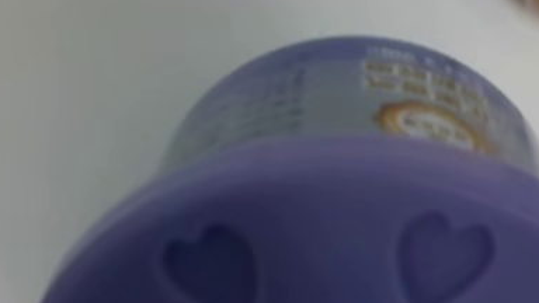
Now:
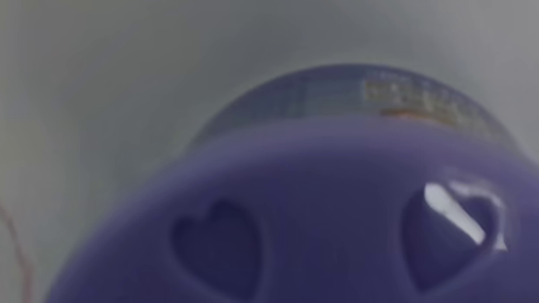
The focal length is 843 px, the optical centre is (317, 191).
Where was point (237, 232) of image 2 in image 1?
moved
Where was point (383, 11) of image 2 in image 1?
out of view
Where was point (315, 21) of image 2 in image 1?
out of view
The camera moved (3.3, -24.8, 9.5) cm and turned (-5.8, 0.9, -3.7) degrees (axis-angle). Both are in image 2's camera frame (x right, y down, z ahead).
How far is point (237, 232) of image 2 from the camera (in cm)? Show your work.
Match in image 1: it moved, so can't triangulate
Depth by eye ≈ 8.0 cm
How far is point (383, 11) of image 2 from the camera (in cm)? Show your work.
Match in image 1: out of view, so can't triangulate
Depth by eye ≈ 12.8 cm
